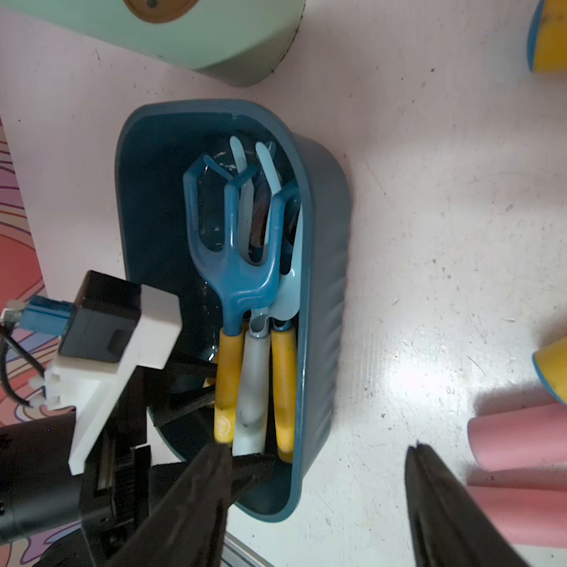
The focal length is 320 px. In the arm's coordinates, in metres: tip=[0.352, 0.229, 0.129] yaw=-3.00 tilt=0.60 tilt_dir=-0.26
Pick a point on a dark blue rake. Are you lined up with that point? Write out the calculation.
Dark blue rake: at (237, 278)
Where the gripper would land, going straight down: (430, 332)
Offset right in the image ≈ -0.118 m
Offset up in the image ≈ 0.024 m
Image right, in the arm's axes = (cos(yaw), sin(yaw)) = (cos(-3.00), sin(-3.00)) = (-0.990, -0.141)
Image up, in the arm's axes = (-sin(yaw), cos(yaw)) = (0.141, -0.990)
Move = offset right × image right + offset up × image up = -0.118 × (-0.990, -0.141) + 0.024 × (0.141, -0.990) = (0.120, -0.007) m
New position = tip + move = (0.352, 0.229) + (0.120, -0.007) = (0.472, 0.222) m
Distance to move = √(0.120² + (-0.007)²) = 0.120 m
Lined up (within 0.02 m)? 0.120 ≥ 0.02, so no
